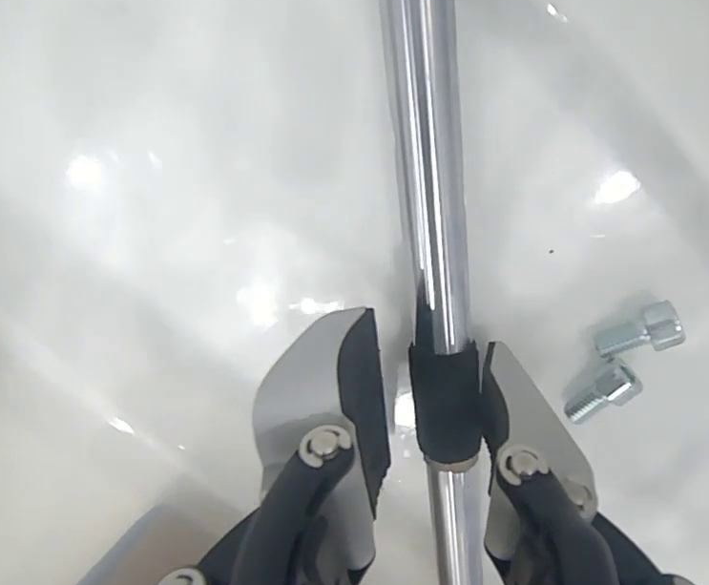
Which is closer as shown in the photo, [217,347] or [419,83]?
[419,83]

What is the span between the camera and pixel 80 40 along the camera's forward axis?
12.4 cm

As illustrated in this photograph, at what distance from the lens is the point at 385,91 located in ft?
0.39

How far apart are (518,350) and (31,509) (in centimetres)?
19.5

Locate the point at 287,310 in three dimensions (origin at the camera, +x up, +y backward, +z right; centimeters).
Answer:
(-0.5, -13.7, -1.9)

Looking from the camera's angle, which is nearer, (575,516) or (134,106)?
(575,516)

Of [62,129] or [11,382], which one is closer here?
[62,129]

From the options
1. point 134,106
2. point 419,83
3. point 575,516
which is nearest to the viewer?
point 575,516

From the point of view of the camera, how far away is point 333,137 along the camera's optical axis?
123mm

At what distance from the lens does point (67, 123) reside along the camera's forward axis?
0.13 meters

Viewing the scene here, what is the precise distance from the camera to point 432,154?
4.37 inches

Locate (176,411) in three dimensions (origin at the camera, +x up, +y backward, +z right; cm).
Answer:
(-3.9, -15.1, -5.9)

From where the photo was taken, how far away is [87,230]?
13.8 cm

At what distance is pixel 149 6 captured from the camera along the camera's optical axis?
0.395ft

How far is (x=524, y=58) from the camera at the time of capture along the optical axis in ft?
0.37

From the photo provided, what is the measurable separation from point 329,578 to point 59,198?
125mm

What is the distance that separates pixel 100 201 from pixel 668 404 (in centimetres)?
17.8

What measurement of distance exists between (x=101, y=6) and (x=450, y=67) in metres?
0.09

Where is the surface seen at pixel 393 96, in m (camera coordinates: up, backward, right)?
(0.045, -0.112, 0.009)

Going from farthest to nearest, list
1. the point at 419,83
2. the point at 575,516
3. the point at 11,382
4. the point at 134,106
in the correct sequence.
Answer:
1. the point at 11,382
2. the point at 134,106
3. the point at 419,83
4. the point at 575,516

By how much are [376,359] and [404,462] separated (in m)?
0.05

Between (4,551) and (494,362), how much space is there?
22.0cm

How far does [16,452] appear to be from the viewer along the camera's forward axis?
16.8 centimetres
